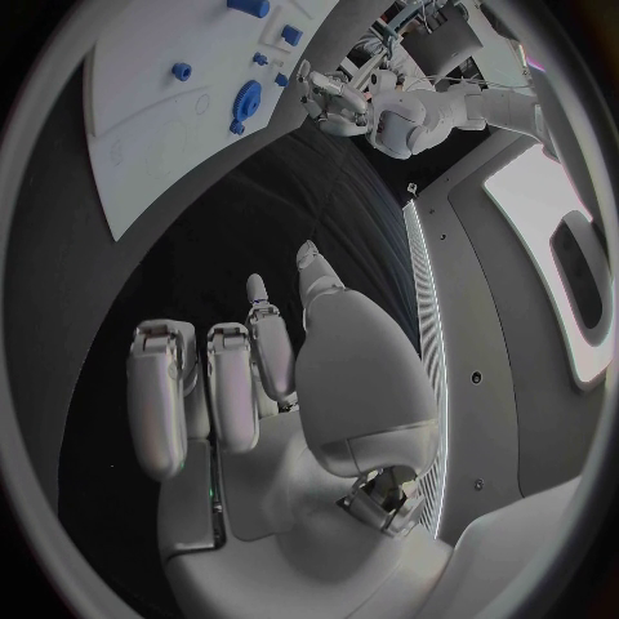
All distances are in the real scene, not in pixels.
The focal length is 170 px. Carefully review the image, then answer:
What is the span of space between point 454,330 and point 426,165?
264.1 centimetres

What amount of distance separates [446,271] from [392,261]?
673mm

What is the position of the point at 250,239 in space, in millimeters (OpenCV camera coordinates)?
(-200, -212, 607)

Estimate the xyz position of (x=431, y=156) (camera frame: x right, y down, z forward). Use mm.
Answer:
(2222, -2162, 2105)

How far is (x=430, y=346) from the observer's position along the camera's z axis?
124.3 centimetres

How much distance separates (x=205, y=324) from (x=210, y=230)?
262mm

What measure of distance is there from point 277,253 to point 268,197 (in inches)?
9.82

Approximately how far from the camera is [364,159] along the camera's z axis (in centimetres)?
225.8

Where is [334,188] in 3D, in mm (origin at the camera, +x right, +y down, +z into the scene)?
(224, -729, 1169)

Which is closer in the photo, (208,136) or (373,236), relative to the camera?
(208,136)

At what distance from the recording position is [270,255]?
0.639 m

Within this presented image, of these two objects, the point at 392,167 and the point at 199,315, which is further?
the point at 392,167

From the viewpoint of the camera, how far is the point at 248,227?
613 mm

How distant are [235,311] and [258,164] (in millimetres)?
656

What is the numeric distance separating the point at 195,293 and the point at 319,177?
3.430 feet

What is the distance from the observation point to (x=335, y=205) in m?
1.089

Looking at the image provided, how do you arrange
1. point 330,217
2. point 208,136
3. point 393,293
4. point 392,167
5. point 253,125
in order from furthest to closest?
point 392,167, point 393,293, point 330,217, point 253,125, point 208,136

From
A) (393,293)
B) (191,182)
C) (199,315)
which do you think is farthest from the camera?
(393,293)

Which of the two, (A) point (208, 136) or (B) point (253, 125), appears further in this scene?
(B) point (253, 125)

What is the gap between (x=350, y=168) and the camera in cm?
160.7

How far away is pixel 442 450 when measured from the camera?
0.758 metres

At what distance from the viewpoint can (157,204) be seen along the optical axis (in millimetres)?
178

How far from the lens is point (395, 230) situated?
1.904m
